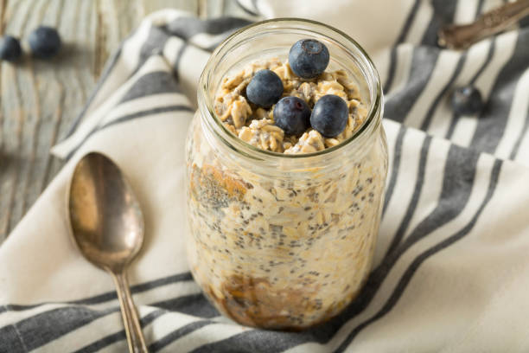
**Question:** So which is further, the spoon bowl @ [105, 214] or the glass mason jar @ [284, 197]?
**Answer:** The spoon bowl.

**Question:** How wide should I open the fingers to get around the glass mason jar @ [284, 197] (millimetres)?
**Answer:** 87 millimetres.

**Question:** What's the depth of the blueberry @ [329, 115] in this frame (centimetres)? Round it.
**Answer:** 42 centimetres.

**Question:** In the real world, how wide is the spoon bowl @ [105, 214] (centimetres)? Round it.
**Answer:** 4 centimetres.

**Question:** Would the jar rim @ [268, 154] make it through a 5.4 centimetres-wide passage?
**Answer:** No.

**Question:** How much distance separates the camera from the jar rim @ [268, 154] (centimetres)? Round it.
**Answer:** 41 centimetres.

